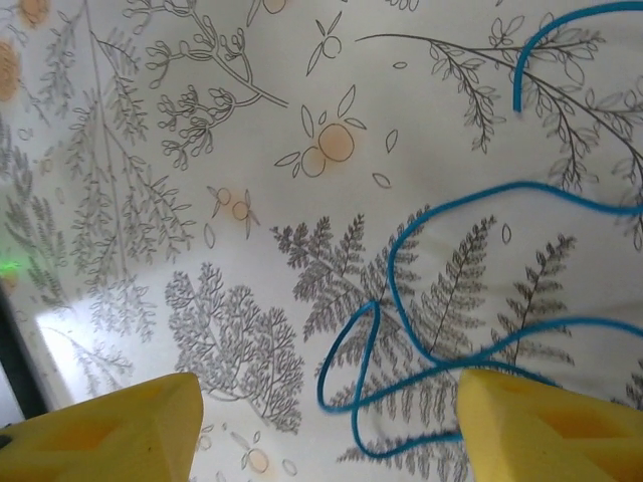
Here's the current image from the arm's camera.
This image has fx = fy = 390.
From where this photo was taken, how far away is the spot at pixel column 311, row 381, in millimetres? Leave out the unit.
137
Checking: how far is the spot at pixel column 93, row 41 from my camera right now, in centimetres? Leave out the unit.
16.7
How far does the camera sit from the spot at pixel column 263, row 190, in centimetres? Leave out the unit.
13.9
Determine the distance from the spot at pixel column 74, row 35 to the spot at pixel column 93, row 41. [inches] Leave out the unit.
0.5
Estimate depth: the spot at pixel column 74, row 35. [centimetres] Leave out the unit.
17.1
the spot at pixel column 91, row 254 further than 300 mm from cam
no
